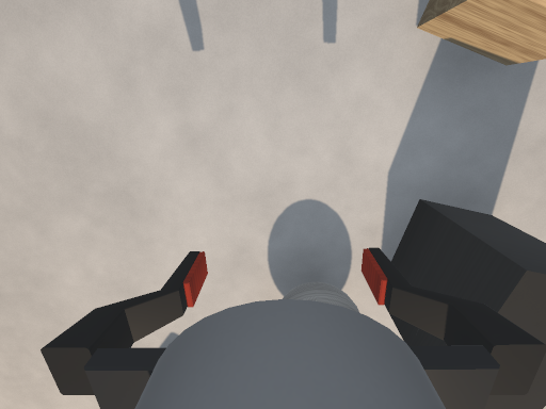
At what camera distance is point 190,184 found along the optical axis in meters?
0.191

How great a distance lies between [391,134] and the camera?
0.176 meters

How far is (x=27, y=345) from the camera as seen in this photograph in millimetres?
252

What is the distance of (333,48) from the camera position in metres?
0.159

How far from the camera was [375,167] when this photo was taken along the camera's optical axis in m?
0.185

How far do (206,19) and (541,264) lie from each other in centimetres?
21.6

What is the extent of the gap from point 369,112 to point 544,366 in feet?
0.539

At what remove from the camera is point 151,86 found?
16.8 centimetres

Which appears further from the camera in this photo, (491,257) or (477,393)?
(491,257)

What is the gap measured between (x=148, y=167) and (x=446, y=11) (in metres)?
0.195

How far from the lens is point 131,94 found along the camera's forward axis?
0.556ft

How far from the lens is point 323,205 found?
0.641ft

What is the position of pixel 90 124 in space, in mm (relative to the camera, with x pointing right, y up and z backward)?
(-124, 54, -176)

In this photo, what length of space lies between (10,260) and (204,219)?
0.170m

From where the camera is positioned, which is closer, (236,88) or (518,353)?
(518,353)

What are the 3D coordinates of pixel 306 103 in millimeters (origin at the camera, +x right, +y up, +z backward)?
(22, 66, -170)

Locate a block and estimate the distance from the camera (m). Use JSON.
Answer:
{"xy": [478, 274], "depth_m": 0.132}
